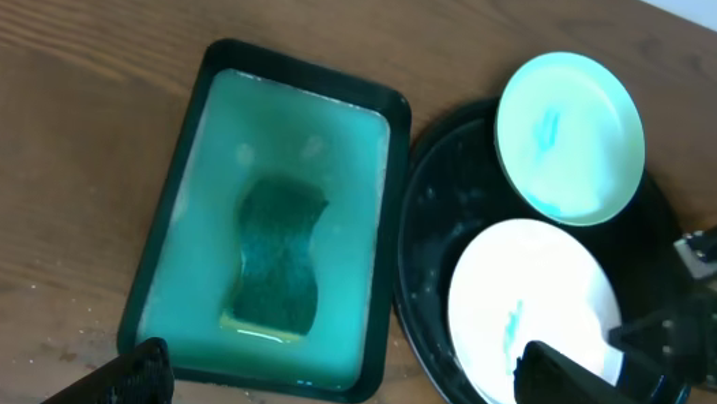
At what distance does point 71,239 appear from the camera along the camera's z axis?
32.1 cm

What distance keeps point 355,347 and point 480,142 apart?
245 mm

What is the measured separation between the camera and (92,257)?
32.2cm

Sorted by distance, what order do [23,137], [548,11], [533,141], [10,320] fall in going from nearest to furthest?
1. [10,320]
2. [23,137]
3. [533,141]
4. [548,11]

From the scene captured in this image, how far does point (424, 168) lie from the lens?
1.418ft

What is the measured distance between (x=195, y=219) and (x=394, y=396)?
0.218 m

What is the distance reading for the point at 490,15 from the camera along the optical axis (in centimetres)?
53.5

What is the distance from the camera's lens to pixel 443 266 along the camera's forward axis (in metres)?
0.409

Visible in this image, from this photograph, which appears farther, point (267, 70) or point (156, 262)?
point (267, 70)

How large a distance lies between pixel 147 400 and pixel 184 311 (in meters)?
0.262

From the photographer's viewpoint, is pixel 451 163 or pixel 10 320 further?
pixel 451 163

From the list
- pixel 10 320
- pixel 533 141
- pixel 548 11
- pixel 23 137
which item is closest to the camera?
pixel 10 320

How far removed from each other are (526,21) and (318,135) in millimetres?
329

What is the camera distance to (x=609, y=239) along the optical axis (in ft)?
1.577

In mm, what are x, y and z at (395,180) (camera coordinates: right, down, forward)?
(34, -19, 406)

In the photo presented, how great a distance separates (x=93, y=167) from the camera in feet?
1.119

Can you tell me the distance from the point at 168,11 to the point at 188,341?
0.295 metres

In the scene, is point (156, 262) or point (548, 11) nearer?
point (156, 262)

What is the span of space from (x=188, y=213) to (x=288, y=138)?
4.25 inches

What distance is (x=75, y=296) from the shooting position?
31.1 centimetres

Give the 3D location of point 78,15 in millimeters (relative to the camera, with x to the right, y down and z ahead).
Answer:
(-243, -161, 374)

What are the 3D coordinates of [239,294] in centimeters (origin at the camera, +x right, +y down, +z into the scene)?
(-9.3, 7.2, 34.2)

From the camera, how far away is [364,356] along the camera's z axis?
0.356 m
